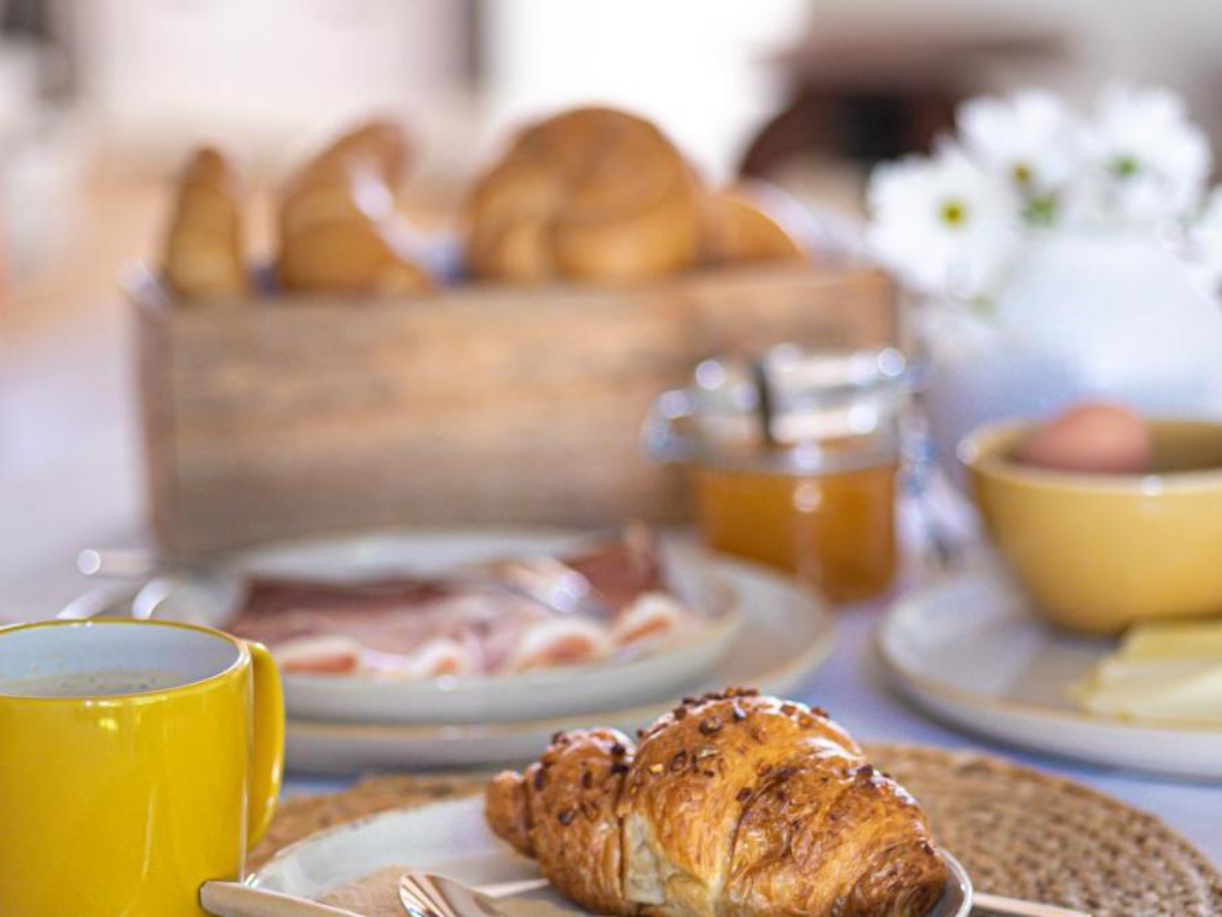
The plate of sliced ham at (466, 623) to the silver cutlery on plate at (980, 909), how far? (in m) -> about 0.289 m
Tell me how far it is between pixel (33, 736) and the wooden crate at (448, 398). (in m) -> about 0.554 m
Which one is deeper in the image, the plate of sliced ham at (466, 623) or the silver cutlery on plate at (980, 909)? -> the plate of sliced ham
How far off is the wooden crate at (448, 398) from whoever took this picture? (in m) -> about 1.343 m
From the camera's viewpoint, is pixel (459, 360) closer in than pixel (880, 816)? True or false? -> false
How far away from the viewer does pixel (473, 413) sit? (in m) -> about 1.350 m
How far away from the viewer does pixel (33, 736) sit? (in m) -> about 0.809 m
